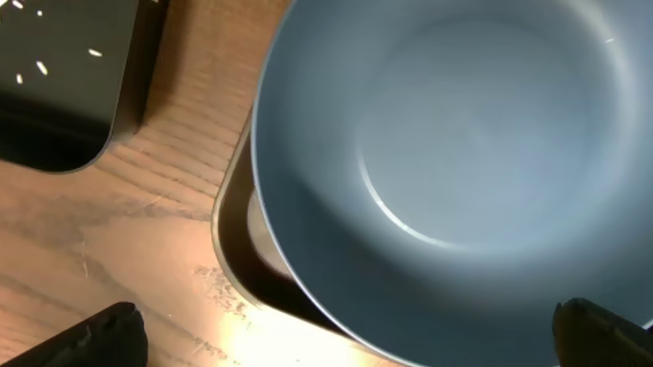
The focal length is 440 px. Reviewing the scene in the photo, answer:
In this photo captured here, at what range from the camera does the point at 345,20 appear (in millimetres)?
185

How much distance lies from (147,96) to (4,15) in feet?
0.245

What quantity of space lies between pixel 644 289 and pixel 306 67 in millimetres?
176

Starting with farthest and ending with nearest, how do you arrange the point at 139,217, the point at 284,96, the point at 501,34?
the point at 139,217, the point at 501,34, the point at 284,96

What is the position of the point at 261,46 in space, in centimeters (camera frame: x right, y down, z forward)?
(-3.1, -6.7, 21.2)

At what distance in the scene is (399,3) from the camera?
0.655 feet

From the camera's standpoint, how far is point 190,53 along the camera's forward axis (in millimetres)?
214

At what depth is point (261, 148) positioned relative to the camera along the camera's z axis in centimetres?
17.4

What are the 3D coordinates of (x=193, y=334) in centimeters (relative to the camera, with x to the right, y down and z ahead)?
(-7.3, 8.3, 24.6)

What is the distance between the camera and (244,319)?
24.3 cm

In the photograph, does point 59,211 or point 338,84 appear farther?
point 59,211

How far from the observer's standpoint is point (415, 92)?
211mm

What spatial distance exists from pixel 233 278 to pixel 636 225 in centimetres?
19.3

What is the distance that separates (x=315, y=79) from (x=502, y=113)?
0.311 feet

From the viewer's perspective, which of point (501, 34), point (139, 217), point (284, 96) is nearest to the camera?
point (284, 96)

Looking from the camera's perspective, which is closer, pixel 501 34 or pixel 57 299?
pixel 501 34

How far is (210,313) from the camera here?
0.243 meters

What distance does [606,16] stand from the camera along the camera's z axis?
0.616 feet

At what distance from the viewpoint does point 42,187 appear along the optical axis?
0.231 m

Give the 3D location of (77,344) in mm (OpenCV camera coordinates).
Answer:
(-44, 29, 80)

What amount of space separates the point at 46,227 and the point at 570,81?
0.278 m

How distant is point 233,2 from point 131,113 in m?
0.071

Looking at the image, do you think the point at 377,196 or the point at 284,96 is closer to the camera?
the point at 284,96
